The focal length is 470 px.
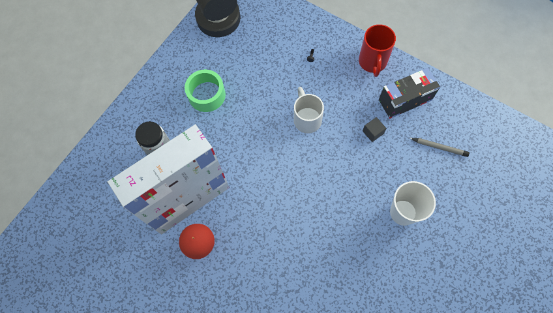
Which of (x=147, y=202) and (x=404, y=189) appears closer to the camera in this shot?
(x=147, y=202)

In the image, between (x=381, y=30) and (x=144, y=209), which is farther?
(x=381, y=30)

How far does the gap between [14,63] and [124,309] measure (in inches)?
71.96

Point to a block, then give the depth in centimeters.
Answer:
(374,129), 113.5 centimeters

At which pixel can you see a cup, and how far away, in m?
(412,203), 1.100 m

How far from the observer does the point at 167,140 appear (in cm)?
107.0

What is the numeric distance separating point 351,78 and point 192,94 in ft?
1.35

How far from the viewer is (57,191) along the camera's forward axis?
114.2 cm

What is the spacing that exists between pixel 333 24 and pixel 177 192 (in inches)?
25.48

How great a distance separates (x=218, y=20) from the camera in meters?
1.25

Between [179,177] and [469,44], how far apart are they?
1933 mm

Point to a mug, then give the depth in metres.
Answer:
(308, 111), 1.192 metres

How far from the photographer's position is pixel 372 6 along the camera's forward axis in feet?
7.96

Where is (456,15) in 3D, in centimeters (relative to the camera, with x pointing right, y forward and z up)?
(90.9, 239.7, 71.4)

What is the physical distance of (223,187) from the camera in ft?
3.62

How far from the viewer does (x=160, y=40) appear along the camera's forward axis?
2391mm

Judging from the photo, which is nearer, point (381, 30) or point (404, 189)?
point (404, 189)

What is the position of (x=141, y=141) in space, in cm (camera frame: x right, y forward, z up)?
(-29.1, 102.3, 3.2)

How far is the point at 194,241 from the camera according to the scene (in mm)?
1020

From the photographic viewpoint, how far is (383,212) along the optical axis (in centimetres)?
110.5
